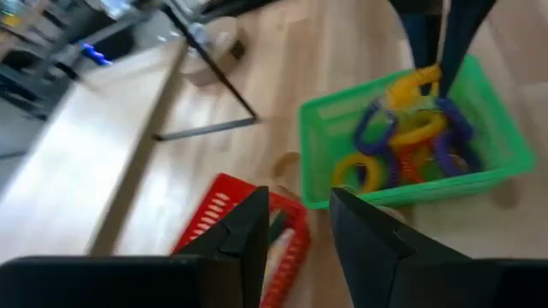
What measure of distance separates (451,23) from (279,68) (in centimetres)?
28.5

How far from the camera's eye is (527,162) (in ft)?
0.55

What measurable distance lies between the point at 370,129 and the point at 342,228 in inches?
8.02

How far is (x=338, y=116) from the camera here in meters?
0.29

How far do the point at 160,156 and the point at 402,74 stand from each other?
1.238ft

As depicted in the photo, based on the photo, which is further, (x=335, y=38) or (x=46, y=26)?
(x=46, y=26)

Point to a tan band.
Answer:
(287,164)

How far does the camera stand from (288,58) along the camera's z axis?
16.66 inches

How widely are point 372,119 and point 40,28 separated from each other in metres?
3.77

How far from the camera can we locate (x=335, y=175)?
275 millimetres

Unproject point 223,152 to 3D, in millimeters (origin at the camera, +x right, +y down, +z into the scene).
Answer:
(-74, -5, 388)

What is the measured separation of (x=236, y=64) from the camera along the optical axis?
1.579 ft

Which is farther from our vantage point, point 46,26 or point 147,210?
point 46,26

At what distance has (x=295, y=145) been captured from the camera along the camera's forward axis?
333 mm

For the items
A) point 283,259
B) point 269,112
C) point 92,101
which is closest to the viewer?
point 283,259

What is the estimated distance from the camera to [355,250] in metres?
0.08

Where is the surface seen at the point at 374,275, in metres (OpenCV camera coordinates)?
(0.025, 0.030, 0.070)

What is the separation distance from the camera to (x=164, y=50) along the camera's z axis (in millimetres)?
286
